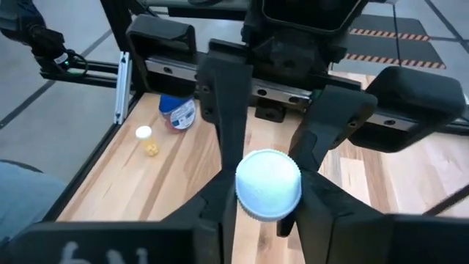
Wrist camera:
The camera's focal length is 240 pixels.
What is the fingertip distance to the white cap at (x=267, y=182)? 2.0 cm
